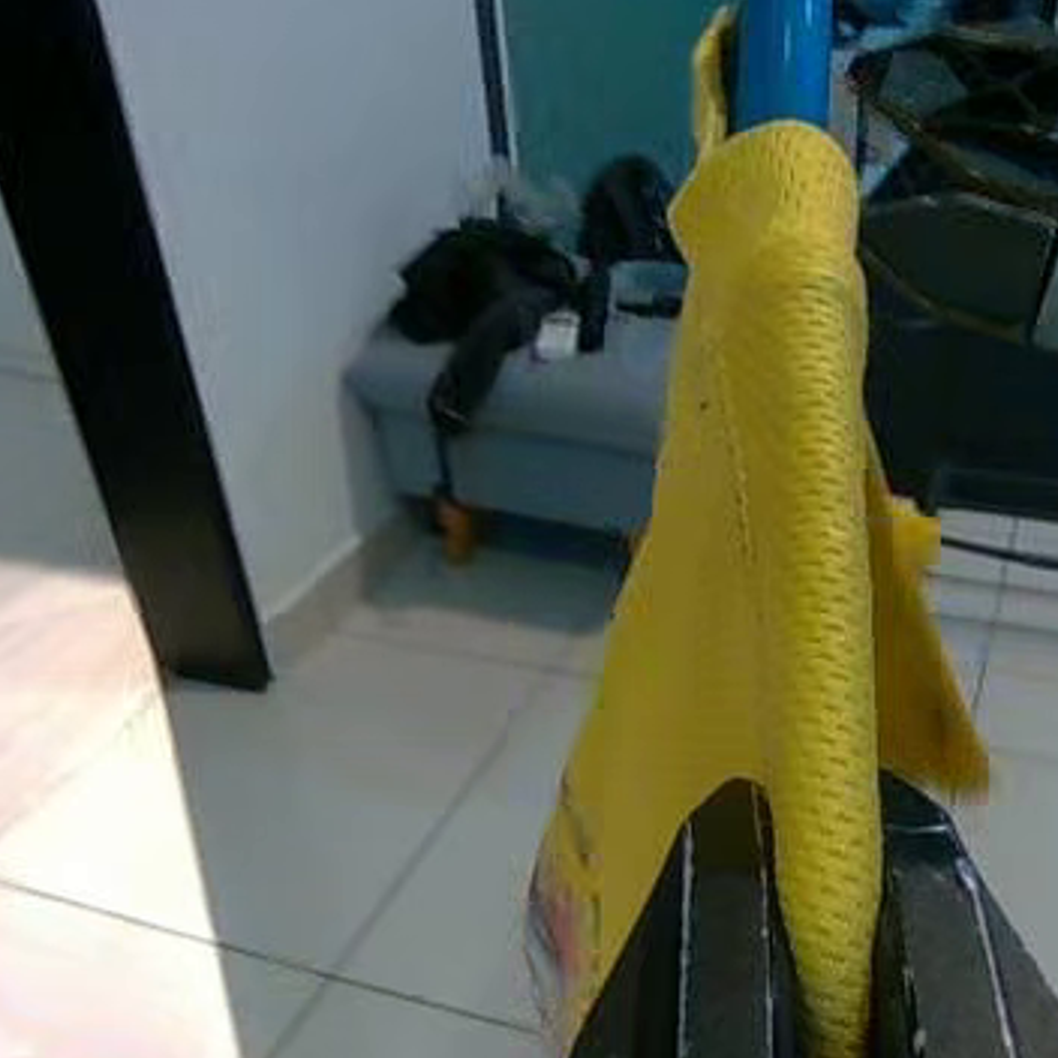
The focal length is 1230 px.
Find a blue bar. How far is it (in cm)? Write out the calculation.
Position in the image: (804, 43)
Edges: (742, 32), (832, 36)
Apparent size = sqrt((832 - 742)^2 + (36 - 32)^2) = 90 px
Real size: about 1.0 cm
Depth = focal length * real size / apparent size = 1230 * 1.0 / 90 = 13.7 cm
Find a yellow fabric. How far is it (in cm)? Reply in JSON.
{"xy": [776, 659], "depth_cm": 8.8}
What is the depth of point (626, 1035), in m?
0.071
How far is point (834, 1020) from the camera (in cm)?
7.5
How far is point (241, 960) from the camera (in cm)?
115.2
